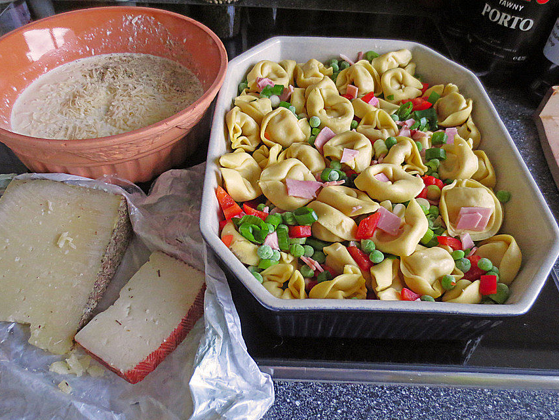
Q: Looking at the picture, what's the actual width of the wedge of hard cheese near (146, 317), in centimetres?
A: roughly 6.1 cm
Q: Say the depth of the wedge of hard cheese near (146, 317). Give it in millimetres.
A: roughly 401 mm
